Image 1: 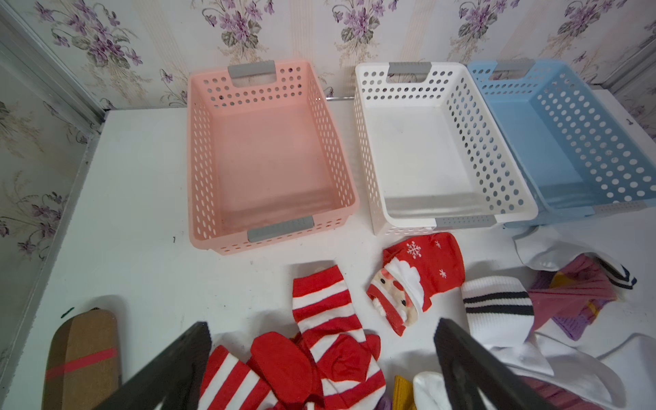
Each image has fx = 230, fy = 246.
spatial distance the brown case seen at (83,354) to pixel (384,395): 34.5 cm
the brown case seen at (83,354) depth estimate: 25.3 cm
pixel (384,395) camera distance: 27.8 cm
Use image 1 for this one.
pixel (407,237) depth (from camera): 36.4 cm
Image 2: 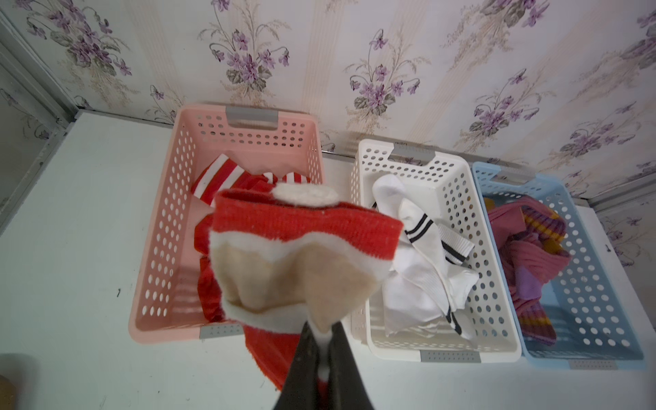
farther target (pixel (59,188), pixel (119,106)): pixel (119,106)
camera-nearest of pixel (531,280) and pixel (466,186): pixel (531,280)
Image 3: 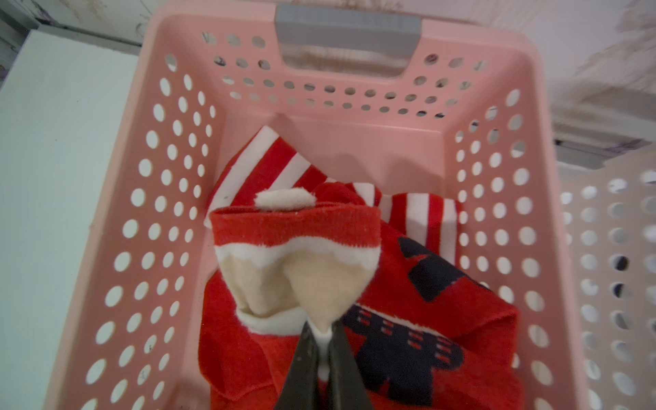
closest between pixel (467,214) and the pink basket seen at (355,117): pixel (467,214)
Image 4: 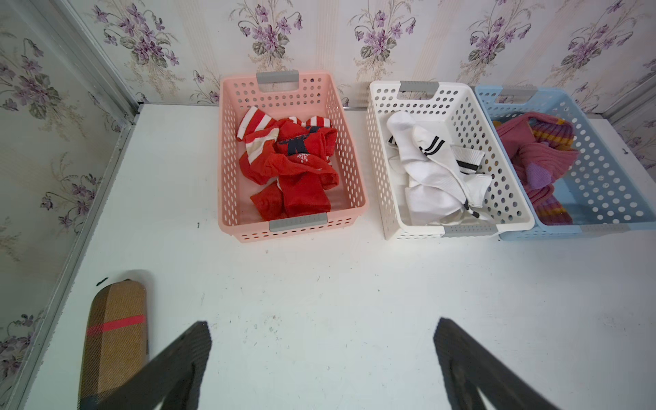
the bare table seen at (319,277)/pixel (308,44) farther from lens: pixel (308,44)
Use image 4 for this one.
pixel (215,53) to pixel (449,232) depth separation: 12.6 cm
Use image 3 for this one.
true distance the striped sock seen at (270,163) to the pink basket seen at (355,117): 8.0 cm
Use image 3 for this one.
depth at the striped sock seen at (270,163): 17.3 cm
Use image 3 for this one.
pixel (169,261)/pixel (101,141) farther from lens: pixel (101,141)
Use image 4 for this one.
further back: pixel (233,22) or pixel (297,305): pixel (233,22)
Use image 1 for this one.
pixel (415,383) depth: 26.5 cm
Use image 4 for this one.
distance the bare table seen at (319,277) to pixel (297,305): 5.1 cm
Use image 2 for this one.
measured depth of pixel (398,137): 46.4 cm
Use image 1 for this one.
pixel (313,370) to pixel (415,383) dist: 12.0 cm
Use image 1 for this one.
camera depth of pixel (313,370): 25.9 cm
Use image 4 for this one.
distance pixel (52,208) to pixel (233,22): 41.6 cm
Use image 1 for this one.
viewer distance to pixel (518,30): 46.4 cm
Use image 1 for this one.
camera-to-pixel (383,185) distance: 40.1 cm
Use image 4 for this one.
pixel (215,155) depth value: 44.7 cm
